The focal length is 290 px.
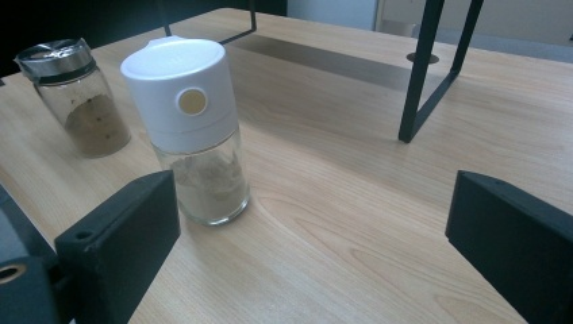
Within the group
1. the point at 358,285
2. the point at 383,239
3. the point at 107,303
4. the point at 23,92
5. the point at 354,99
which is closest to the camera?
the point at 107,303

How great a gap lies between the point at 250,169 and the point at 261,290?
14.4cm

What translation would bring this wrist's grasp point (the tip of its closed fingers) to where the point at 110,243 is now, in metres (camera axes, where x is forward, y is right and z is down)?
(-0.052, -0.045, 0.010)

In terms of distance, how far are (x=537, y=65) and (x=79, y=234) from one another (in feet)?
2.172

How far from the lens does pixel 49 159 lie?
1.218 feet

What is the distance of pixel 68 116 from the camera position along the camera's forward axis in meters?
0.335

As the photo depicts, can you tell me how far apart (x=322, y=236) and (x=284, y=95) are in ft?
0.878

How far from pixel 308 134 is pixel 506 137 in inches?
9.44

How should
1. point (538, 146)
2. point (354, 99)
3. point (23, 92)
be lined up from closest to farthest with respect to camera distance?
1. point (538, 146)
2. point (354, 99)
3. point (23, 92)

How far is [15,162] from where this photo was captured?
371 mm

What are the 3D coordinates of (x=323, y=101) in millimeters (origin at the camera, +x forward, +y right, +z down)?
(443, 56, -90)

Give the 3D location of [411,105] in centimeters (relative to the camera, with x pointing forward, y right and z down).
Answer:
(31.8, 13.6, -6.1)

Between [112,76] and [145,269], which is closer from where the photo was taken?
[145,269]

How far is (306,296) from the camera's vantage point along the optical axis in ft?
0.730

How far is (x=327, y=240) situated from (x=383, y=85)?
311mm

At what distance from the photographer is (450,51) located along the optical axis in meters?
0.556

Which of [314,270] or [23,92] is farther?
[23,92]

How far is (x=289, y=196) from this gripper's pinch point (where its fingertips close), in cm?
19.1

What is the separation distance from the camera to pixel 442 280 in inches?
8.89

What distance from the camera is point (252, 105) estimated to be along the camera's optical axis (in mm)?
445

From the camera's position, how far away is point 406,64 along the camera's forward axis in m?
0.529

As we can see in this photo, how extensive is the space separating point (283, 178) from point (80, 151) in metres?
0.261

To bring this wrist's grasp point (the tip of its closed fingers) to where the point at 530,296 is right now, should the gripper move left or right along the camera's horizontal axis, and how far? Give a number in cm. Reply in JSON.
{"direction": "right", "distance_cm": 5.0}

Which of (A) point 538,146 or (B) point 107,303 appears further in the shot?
(A) point 538,146

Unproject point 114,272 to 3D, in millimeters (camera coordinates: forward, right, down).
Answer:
(61, -36, 23)

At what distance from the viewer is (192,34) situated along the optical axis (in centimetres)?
73.1

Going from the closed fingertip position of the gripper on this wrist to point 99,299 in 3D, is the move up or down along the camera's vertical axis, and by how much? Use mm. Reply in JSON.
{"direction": "down", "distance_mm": 21}
